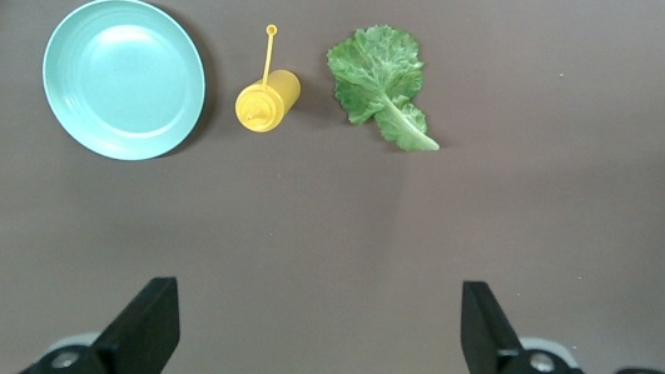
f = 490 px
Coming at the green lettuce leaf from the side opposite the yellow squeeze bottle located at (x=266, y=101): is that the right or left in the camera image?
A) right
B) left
A
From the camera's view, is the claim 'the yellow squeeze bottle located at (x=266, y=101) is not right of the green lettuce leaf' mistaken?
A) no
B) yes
A
